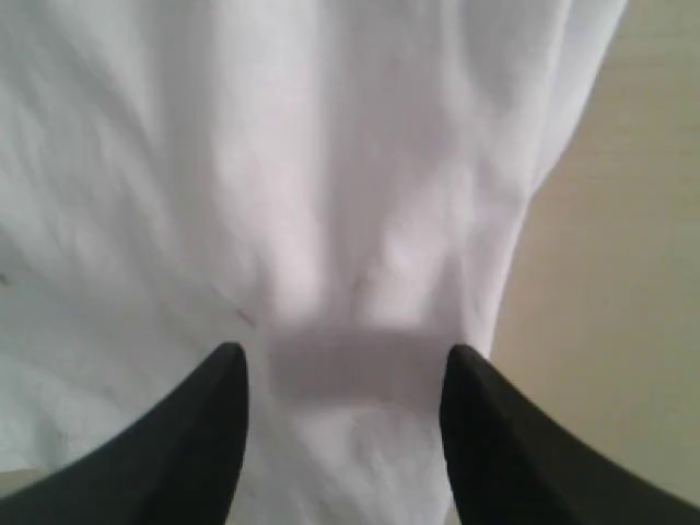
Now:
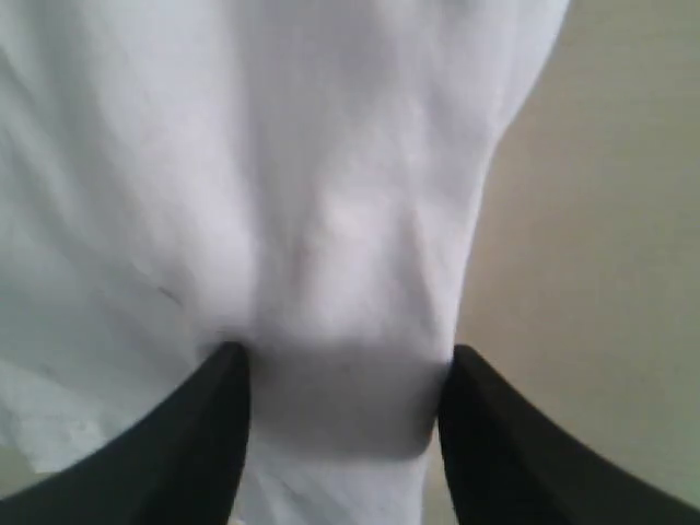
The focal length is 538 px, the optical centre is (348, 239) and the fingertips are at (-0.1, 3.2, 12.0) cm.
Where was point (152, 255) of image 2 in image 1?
[235, 281]
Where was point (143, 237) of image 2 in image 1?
[231, 266]
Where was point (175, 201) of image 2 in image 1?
[261, 239]
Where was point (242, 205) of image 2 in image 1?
[315, 244]
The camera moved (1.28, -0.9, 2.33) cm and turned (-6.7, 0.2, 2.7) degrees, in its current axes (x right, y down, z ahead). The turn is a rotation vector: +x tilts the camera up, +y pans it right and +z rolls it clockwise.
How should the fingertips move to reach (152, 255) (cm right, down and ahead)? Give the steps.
Same point in image 1: (235, 281)
Lens distortion: small
With the camera's turn undone = (235, 281) rotated by (6.7, -0.2, -2.7) degrees = (234, 223)
Disparity in x = 234 - 152 = 82 px
Pixels from centre = 234 - 348 = -114 px
Depth = (focal length * move right - pixels from centre * move ahead) / disparity = (538 * 1.28 - (-114) * 2.33) / 82 = (688.64 - (-265.62)) / 82 = 954.26 / 82 = 11.6 cm
Right of the camera = (x - centre x) * depth / focal length = (152 - 348) * 11.6 / 538 = -4.2 cm
Down from the camera = (y - centre y) * depth / focal length = (255 - 239) * 11.6 / 538 = 0.3 cm
Offset = (right, down, depth) - fingertips = (-4.2, 0.3, 11.6) - (-0.1, 3.2, 12.0) = (-4.1, -2.9, -0.4) cm
Would closing now pinch that exact spot? no
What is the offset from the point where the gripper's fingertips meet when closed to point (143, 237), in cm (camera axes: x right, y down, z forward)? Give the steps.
Same point in image 1: (231, 266)
Lens distortion: small
With the camera's turn undone = (231, 266) rotated by (6.7, -0.2, -2.7) degrees = (229, 209)
Disparity in x = 229 - 143 = 86 px
Pixels from centre = 229 - 348 = -119 px
Depth = (focal length * move right - pixels from centre * move ahead) / disparity = (538 * 1.28 - (-119) * 2.33) / 86 = (688.64 - (-277.27)) / 86 = 965.91 / 86 = 11.2 cm
Right of the camera = (x - centre x) * depth / focal length = (143 - 348) * 11.2 / 538 = -4.3 cm
Down from the camera = (y - centre y) * depth / focal length = (237 - 239) * 11.2 / 538 = 0.0 cm
Offset = (right, down, depth) - fingertips = (-4.3, 0.0, 11.2) - (-0.1, 3.2, 12.0) = (-4.2, -3.2, -0.8) cm
Would closing now pinch that exact spot? no
